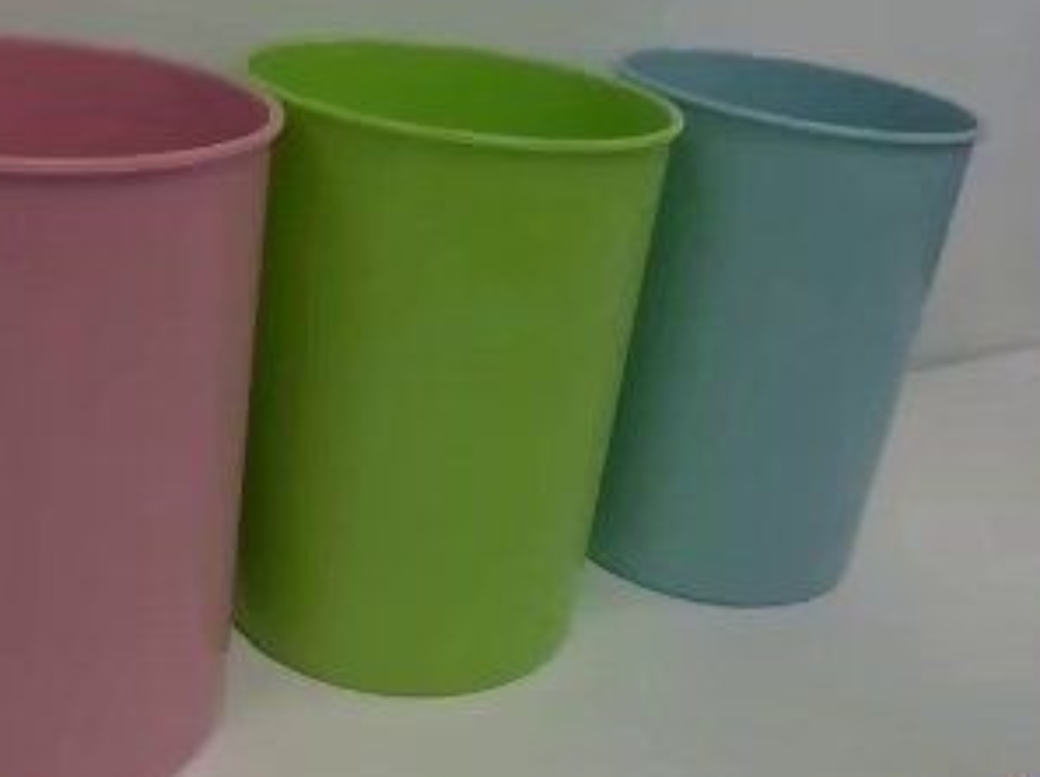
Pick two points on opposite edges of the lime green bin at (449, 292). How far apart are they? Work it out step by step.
Physical size ≈ 26.6 cm
Edges: (451, 692), (464, 52)
Apparent size = √((464 − 451)² + (692 − 52)²) = 640 px
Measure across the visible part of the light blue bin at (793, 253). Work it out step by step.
Physical size ≈ 26.2 cm
Edges: (766, 602), (802, 64)
Apparent size = √((802 − 766)² + (602 − 64)²) = 539 px
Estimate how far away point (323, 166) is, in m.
0.461
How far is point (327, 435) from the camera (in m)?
0.498
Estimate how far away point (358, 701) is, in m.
0.530
